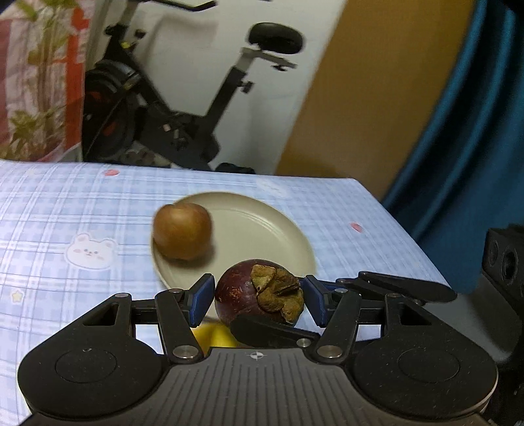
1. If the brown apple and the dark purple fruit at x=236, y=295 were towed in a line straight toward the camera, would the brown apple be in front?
No
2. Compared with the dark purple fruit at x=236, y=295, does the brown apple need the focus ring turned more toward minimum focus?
No
